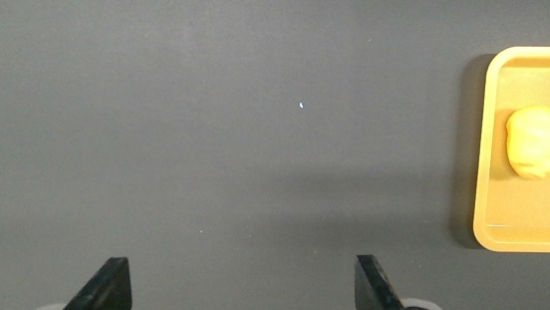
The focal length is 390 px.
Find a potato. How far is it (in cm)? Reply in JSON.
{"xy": [536, 143], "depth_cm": 46.2}
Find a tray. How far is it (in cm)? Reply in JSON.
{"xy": [483, 143], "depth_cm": 48.9}
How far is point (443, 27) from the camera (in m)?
0.49
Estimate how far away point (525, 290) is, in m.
0.54
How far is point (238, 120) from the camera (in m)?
0.51
